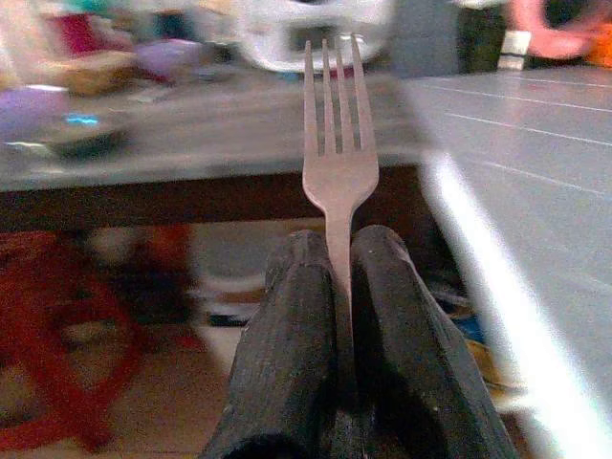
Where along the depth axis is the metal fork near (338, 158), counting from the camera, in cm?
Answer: 11.2
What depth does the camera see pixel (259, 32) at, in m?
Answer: 0.733
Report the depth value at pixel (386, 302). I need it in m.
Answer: 0.067
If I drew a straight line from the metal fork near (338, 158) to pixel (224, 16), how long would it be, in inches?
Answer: 37.2
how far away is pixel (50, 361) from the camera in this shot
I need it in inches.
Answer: 32.0
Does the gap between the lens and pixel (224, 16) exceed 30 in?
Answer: yes
